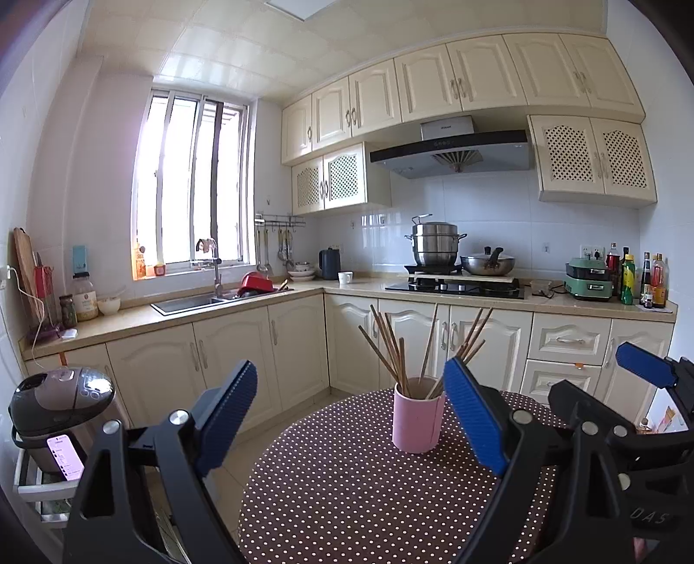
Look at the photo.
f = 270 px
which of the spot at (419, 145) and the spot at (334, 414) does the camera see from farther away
the spot at (419, 145)
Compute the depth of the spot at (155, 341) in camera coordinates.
0.88m
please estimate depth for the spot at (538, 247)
1.32m
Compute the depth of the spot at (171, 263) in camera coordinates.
1.45m
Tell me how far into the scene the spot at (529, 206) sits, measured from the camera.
1.31m
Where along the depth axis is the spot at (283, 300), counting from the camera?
1.43m
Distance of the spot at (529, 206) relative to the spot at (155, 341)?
2.10m
